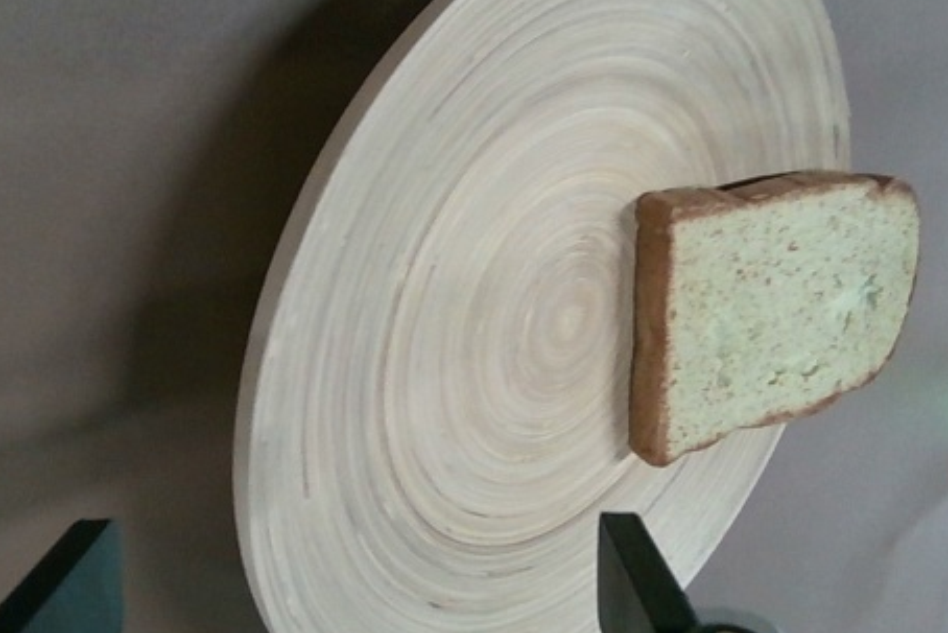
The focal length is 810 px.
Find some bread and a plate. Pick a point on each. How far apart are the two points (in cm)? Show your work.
Bread: pixel (773, 308), depth ≈ 33.2 cm
Plate: pixel (470, 345), depth ≈ 27.5 cm
Gap in the image plane ≈ 12.9 cm
Depth gap = 33.2 - 27.5 = 5.7 cm
Distance = sqrt(gap in the image plane^2 + depth gap^2) = sqrt(12.9^2 + 5.7^2) = 14.1 cm
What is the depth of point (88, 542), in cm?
13.9
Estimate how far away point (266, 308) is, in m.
0.189
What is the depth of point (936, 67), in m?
0.486
